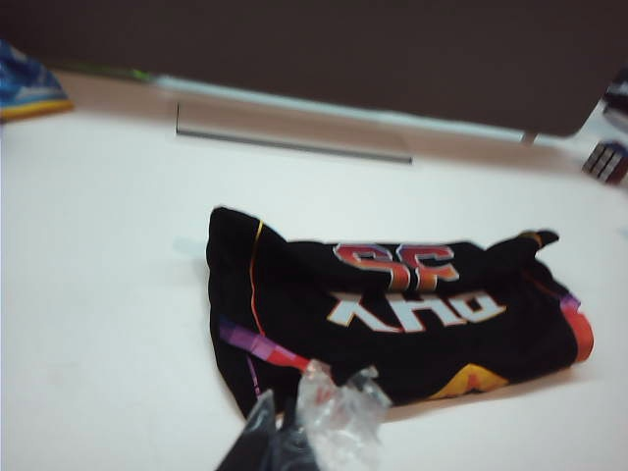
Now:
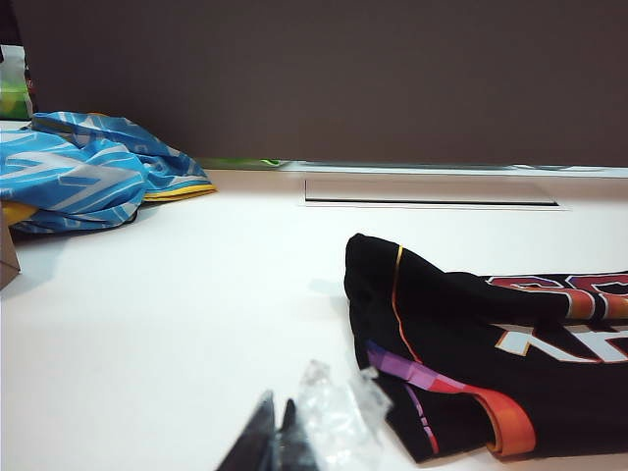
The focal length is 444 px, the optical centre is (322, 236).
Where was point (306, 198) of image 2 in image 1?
[177, 130]
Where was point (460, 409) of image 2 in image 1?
[288, 379]
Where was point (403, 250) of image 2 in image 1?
[263, 226]
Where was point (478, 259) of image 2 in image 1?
[332, 221]
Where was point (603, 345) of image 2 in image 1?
[409, 316]
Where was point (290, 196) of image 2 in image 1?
[160, 125]
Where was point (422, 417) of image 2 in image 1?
[257, 387]
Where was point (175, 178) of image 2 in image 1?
[22, 88]
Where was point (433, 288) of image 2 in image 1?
[285, 262]
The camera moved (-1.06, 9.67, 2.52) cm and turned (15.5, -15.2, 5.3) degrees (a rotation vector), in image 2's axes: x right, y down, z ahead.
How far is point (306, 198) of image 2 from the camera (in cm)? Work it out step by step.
Match in image 1: (177, 130)
Lens distortion: small
Corrected for the turn = (177, 130) rotated by (-15.5, 15.2, -5.3) degrees = (299, 262)
Shift in y = 262 - 198 = 64 px
Pixels from centre = 262 - 236 = 26 px
Depth = (focal length * move down - pixels from centre * move ahead) / shift = (444 * 9.67 - 26 * 2.52) / 64 = (4293.48 - 65.52) / 64 = 4227.96 / 64 = 66.1 cm
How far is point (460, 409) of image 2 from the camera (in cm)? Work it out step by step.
Match in image 1: (288, 379)
Lens distortion: small
Corrected for the turn = (288, 379) rotated by (-15.5, 15.2, -5.3) degrees = (433, 531)
Shift in y = 531 - 409 = 122 px
Pixels from centre = 531 - 236 = 295 px
Depth = (focal length * move down - pixels from centre * move ahead) / shift = (444 * 9.67 - 295 * 2.52) / 122 = (4293.48 - 743.4) / 122 = 3550.08 / 122 = 29.1 cm
